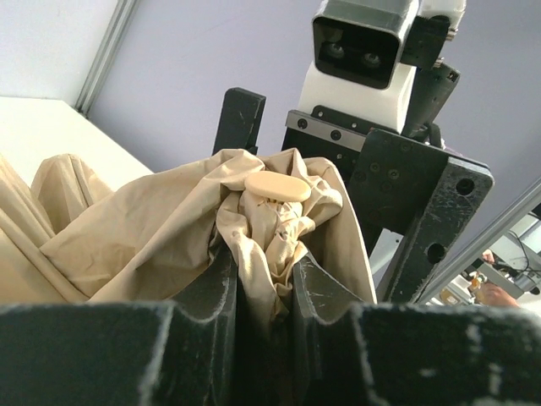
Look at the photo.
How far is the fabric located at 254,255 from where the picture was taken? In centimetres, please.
about 10.9 cm
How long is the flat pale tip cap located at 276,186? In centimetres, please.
about 2.7 cm
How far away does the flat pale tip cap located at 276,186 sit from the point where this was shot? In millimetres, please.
about 128 mm
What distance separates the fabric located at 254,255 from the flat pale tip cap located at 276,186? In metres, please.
about 0.031 m
